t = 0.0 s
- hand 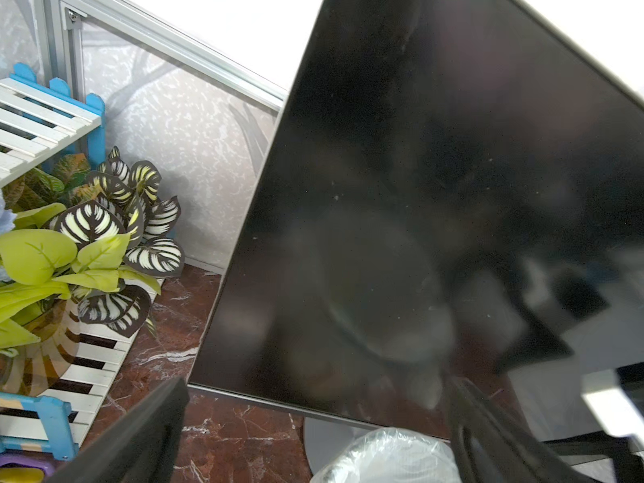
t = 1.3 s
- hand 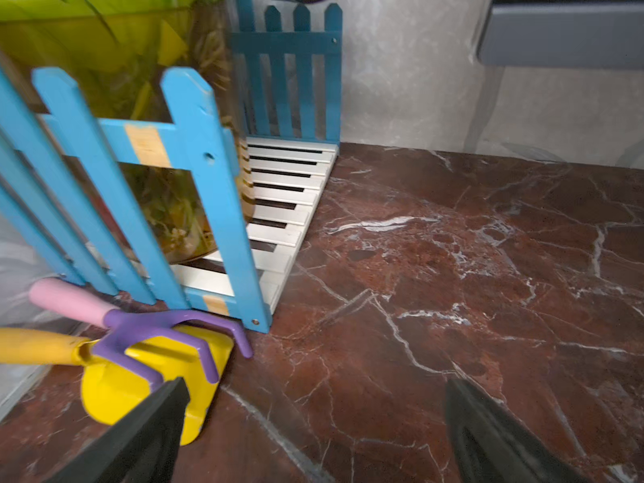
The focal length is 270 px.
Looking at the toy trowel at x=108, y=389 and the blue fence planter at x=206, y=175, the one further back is the toy trowel.
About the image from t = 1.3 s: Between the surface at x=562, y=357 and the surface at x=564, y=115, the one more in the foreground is the surface at x=562, y=357.
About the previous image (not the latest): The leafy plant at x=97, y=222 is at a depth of 242 mm.
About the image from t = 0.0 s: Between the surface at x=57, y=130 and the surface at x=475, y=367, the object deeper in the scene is the surface at x=57, y=130.
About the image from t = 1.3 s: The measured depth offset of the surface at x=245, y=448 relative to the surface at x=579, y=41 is 71 mm.
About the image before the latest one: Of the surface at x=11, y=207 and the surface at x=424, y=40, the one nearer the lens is the surface at x=424, y=40.
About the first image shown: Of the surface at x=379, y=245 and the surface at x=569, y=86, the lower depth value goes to the surface at x=569, y=86.
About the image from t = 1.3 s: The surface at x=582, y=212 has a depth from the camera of 312 mm.
